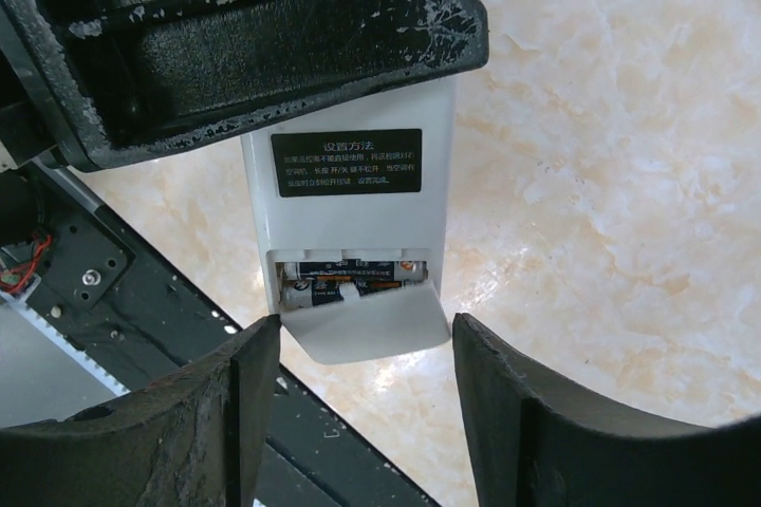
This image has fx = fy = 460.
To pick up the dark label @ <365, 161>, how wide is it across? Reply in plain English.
A gripper closing on the dark label @ <365, 161> needs an opening of about 0.6 in.
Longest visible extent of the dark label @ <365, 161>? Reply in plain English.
The longest visible dimension of the dark label @ <365, 161> is 1.5 in.
